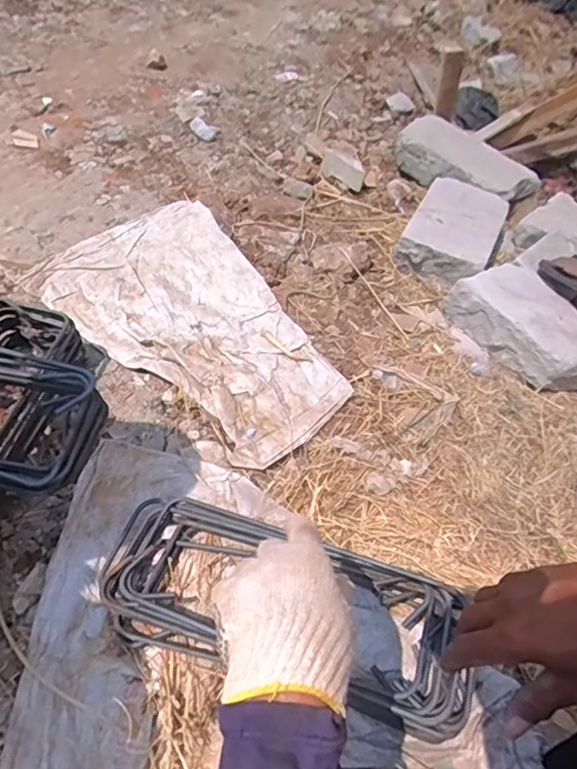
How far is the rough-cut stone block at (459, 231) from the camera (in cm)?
122.4
